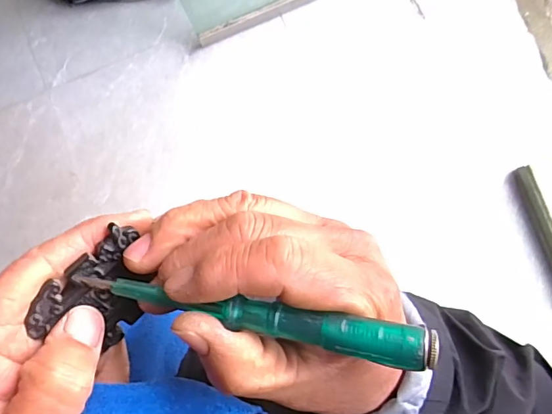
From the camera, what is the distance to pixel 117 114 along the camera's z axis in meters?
1.522

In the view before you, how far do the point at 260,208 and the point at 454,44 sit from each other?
153.1 cm

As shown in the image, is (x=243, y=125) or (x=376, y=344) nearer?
(x=376, y=344)

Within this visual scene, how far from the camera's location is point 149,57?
5.042 ft

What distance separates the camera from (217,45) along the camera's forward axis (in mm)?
1534

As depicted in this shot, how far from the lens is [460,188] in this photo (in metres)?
1.579

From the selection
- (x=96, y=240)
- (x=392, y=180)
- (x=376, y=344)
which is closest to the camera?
(x=376, y=344)

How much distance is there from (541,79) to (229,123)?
3.363 ft

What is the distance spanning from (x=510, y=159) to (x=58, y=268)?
4.897ft

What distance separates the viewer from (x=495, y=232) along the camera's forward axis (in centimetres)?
154.0

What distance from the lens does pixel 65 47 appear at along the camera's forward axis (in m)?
1.565

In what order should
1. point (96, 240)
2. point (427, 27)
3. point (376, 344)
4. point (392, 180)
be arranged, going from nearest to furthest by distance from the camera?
1. point (376, 344)
2. point (96, 240)
3. point (427, 27)
4. point (392, 180)

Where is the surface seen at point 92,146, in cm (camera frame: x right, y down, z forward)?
(-59.8, -19.6, 151.2)

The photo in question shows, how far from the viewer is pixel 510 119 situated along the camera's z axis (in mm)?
1431

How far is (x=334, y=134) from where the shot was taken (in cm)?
166.6

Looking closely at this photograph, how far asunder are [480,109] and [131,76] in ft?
3.733

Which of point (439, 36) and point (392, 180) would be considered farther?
point (392, 180)

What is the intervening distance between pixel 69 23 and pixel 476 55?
135.2cm

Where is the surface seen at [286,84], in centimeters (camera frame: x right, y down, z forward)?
(3.8, -42.7, 161.7)

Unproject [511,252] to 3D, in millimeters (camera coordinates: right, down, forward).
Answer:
(766, 148, 1510)

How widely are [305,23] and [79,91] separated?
31.02 inches

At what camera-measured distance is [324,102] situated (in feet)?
5.368
